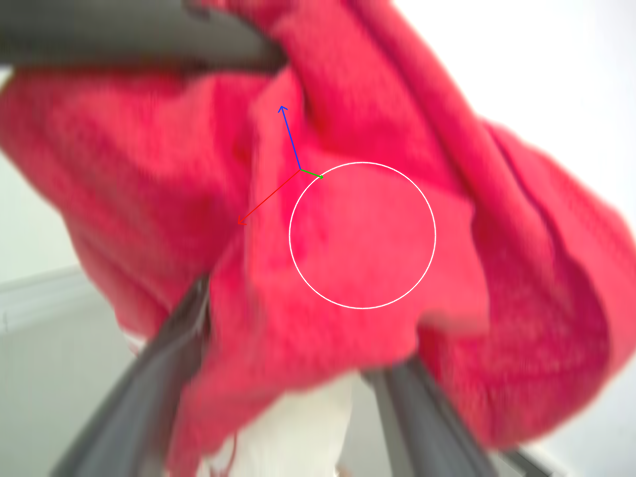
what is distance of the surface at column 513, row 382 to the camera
4in.
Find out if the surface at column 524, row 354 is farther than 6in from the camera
no
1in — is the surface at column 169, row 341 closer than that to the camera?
no
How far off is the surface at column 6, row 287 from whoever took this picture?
Approximately 22in.
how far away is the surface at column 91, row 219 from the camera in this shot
3in or so.
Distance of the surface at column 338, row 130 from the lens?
I'd say 4in.
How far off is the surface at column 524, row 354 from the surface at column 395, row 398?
Around 2in, point to point.
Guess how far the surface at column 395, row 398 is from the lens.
About 3in from the camera.
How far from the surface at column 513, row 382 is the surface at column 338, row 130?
About 3in apart.
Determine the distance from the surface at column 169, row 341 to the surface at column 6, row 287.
roughly 29in
